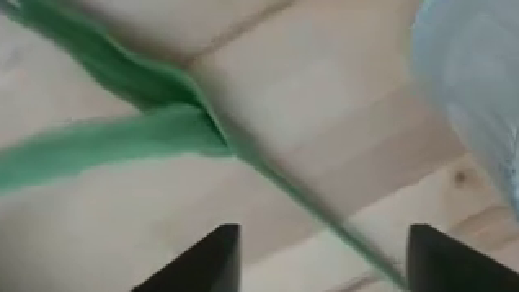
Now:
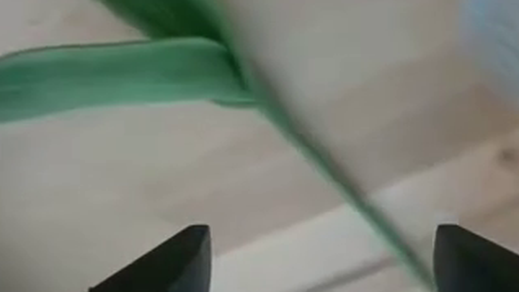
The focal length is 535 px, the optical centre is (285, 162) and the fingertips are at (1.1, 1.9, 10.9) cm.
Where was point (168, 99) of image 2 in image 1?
[163, 154]
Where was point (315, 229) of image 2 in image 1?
[304, 251]
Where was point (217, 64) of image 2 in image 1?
[200, 124]
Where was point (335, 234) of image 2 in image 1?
[321, 255]
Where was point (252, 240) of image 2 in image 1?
[252, 264]
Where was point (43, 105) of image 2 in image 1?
[68, 167]
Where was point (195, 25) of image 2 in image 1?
[178, 96]
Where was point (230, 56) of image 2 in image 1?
[209, 117]
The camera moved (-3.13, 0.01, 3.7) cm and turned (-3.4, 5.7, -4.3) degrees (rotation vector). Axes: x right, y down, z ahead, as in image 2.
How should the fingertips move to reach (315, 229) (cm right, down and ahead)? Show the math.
In image 1: (304, 251)
Lens distortion: small
Without the rotation = (304, 251) rotated by (3.4, -5.7, 4.3) degrees = (245, 218)
Parallax in x = 245 - 315 = -70 px
Pixels from centre = 245 - 285 = -40 px
Depth = (focal length * move right - pixels from centre * move ahead) / parallax = (535 * (-3.13) - (-40) * 3.7) / (-70) = (-1674.55 - (-148)) / (-70) = -1526.55 / (-70) = 21.8 cm
Right of the camera = (x - centre x) * depth / focal length = (315 - 285) * 21.8 / 535 = 1.2 cm
Down from the camera = (y - centre y) * depth / focal length = (229 - 162) * 21.8 / 535 = 2.7 cm
Offset = (right, down, depth) - fingertips = (1.2, 2.7, 21.8) - (1.1, 1.9, 10.9) = (0.1, 0.8, 10.9) cm
Between the fingers? no
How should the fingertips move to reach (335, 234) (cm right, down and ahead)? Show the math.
In image 1: (321, 255)
Lens distortion: small
Without the rotation = (321, 255) rotated by (3.4, -5.7, 4.3) degrees = (262, 223)
Parallax in x = 262 - 335 = -73 px
Pixels from centre = 262 - 285 = -23 px
Depth = (focal length * move right - pixels from centre * move ahead) / parallax = (535 * (-3.13) - (-23) * 3.7) / (-73) = (-1674.55 - (-85.1)) / (-73) = -1589.45 / (-73) = 21.8 cm
Right of the camera = (x - centre x) * depth / focal length = (335 - 285) * 21.8 / 535 = 2.0 cm
Down from the camera = (y - centre y) * depth / focal length = (234 - 162) * 21.8 / 535 = 2.9 cm
Offset = (right, down, depth) - fingertips = (2.0, 2.9, 21.8) - (1.1, 1.9, 10.9) = (0.9, 1.0, 10.9) cm
Between the fingers? no
